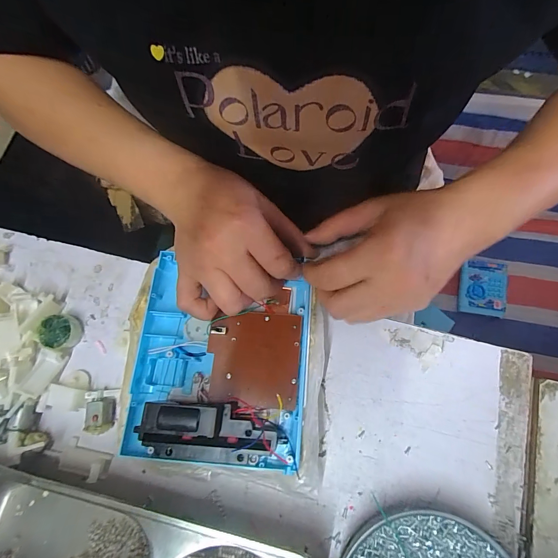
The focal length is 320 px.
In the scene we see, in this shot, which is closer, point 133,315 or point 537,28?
point 537,28

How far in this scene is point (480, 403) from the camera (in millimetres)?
261

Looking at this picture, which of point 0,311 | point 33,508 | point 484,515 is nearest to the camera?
point 484,515

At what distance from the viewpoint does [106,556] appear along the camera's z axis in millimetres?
244

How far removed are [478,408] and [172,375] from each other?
10.25 inches

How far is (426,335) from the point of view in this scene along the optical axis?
280 mm

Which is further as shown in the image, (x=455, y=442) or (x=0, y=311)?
(x=0, y=311)

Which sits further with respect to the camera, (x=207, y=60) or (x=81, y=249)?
(x=81, y=249)

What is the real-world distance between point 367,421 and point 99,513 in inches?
9.14

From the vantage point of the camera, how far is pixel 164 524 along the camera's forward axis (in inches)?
8.78

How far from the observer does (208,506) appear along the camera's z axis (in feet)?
0.84

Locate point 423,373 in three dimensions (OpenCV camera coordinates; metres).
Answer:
(0.129, 0.084, 0.272)

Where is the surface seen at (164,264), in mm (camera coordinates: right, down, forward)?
(-99, -12, 282)

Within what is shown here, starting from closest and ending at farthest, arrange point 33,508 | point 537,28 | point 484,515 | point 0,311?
point 537,28
point 484,515
point 33,508
point 0,311

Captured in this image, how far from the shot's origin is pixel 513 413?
0.836 feet

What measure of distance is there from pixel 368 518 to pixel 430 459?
69 mm

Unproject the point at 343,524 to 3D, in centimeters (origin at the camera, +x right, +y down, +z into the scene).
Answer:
(5.2, 19.6, 24.4)

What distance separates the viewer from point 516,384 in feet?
0.86

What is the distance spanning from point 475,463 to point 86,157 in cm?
41.3

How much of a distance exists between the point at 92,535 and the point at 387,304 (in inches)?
11.45

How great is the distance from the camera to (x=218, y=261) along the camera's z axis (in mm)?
225

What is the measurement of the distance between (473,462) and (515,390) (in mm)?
71

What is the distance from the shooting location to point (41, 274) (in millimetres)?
336
